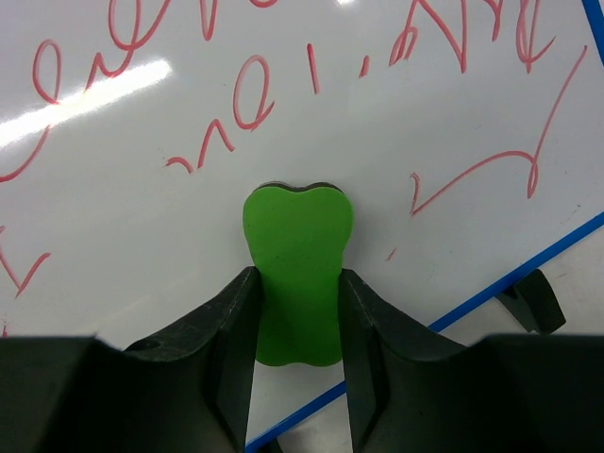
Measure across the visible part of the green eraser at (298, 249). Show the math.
Real span ≈ 6.9 cm
Edges: (298, 188), (298, 362)
Apparent span = 362 - 188 = 174 px
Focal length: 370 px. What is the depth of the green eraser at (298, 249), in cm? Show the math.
Distance from the camera = focal length * real span / apparent span = 370 * 6.9 / 174 = 14.7 cm
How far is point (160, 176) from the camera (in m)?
0.150
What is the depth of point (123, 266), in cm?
16.0
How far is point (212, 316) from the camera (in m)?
0.094
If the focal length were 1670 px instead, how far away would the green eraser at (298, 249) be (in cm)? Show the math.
Distance from the camera = focal length * real span / apparent span = 1670 * 6.9 / 174 = 66.2 cm
